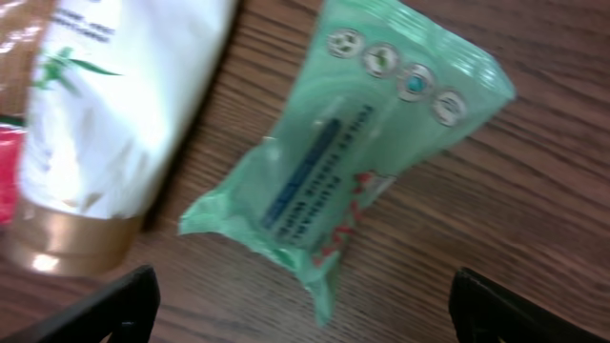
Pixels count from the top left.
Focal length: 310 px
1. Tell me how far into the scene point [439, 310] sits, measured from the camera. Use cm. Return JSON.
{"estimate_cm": 14.2}
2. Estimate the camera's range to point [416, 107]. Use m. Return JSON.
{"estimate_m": 0.110}
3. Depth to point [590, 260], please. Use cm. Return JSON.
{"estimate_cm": 13.0}
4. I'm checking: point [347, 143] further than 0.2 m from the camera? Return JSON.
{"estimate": false}
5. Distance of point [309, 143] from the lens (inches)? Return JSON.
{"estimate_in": 4.4}
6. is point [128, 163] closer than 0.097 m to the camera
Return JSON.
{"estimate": false}
